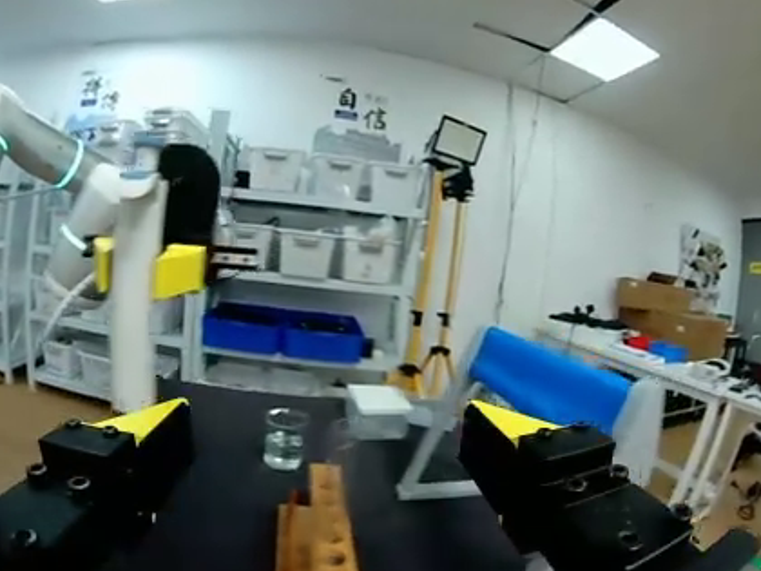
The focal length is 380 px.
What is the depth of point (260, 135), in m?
2.445
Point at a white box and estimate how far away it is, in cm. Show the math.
Position in the image: (276, 165)
Edge pixels: (251, 167), (300, 171)
Apparent span = sqrt((300 - 251)^2 + (171 - 167)^2) = 49 px
True span ≈ 25.8 cm
Distance = focal length * true span / apparent span = 380 * 25.8 / 49 = 200.1 cm
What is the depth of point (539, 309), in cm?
268.3
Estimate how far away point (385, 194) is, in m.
2.004
